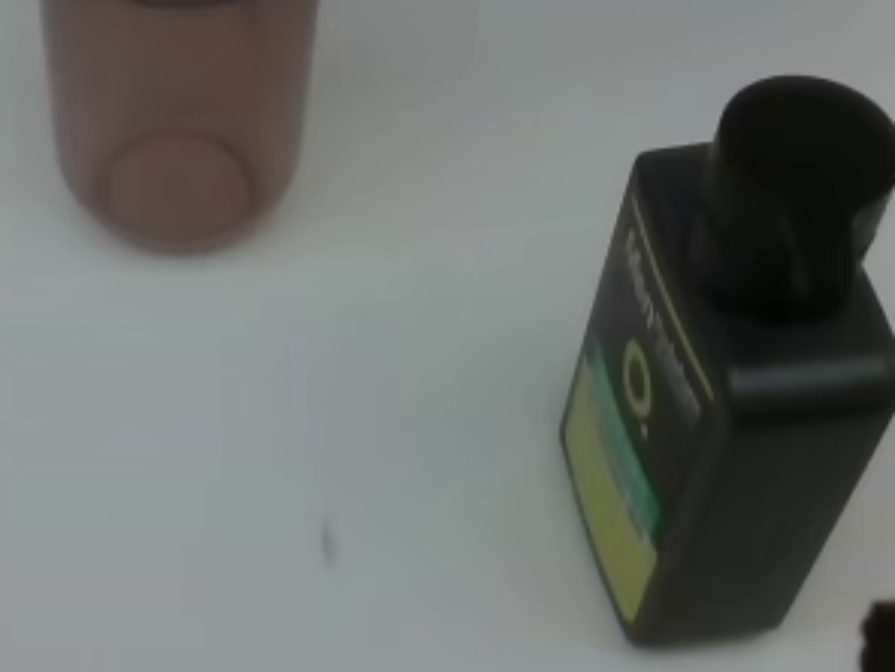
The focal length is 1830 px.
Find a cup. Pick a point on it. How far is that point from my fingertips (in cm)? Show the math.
Where the fingertips would meet: pixel (271, 671), depth ≈ 12.4 cm
Cup: pixel (173, 34), depth ≈ 40.5 cm
Ahead = object depth − fingertip depth = 40.5 − 12.4 = 28.1 cm
Right of the fingertips ≈ -1.4 cm
Down from the fingertips ≈ -7.2 cm
Total distance = √(ahead² + right² + down²) = √(28.1² + (-1.4)² + (-7.2)²) = 29.0 cm
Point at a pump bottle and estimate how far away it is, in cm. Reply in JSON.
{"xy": [739, 364], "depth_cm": 33.3}
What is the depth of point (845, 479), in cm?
35.3
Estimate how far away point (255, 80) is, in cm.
42.8
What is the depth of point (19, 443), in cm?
43.5
